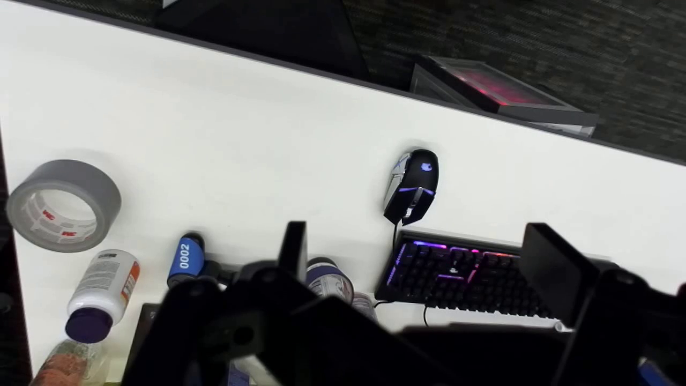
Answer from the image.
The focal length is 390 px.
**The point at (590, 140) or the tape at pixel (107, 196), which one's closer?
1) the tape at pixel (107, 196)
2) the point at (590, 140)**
1) the tape at pixel (107, 196)

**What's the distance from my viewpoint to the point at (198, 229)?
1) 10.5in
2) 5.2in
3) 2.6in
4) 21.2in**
4) 21.2in

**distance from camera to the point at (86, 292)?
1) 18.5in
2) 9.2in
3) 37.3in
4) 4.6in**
1) 18.5in

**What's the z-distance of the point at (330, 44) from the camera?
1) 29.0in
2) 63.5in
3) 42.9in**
3) 42.9in

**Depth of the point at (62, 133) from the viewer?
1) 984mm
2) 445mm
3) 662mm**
2) 445mm

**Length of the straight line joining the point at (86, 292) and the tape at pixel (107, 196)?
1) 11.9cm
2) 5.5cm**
1) 11.9cm

